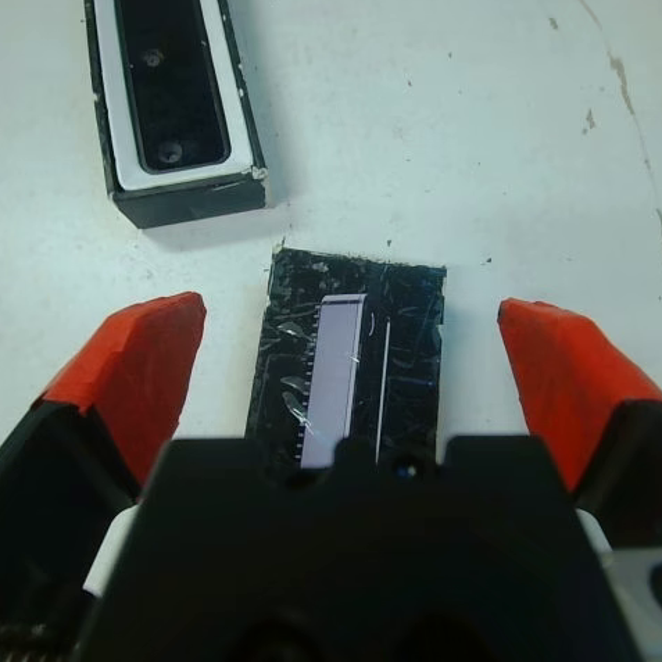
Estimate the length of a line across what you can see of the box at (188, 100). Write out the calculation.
True span: about 5.0 cm
Opposite edges: (97, 115), (245, 92)
Span in pixels = sqrt((245 - 97)^2 + (115 - 92)^2) = 150 px
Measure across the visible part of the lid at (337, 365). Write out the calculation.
True span: about 5.5 cm
Opposite edges: (257, 355), (440, 378)
Span in pixels = sqrt((440 - 257)^2 + (378 - 355)^2) = 184 px
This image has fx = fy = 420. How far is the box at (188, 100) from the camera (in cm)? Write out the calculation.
Distance = focal length * true span / span in pixels = 420 * 5.0 / 150 = 14.0 cm
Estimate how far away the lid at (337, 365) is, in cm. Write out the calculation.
Distance = focal length * true span / span in pixels = 420 * 5.5 / 184 = 12.6 cm
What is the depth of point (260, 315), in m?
0.153
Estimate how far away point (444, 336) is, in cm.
15.5
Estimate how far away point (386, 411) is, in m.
0.121
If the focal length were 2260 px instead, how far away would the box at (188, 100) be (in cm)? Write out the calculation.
Distance = focal length * true span / span in pixels = 2260 * 5.0 / 150 = 75.3 cm
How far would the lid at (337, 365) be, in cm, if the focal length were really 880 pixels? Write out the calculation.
Distance = focal length * true span / span in pixels = 880 * 5.5 / 184 = 26.3 cm
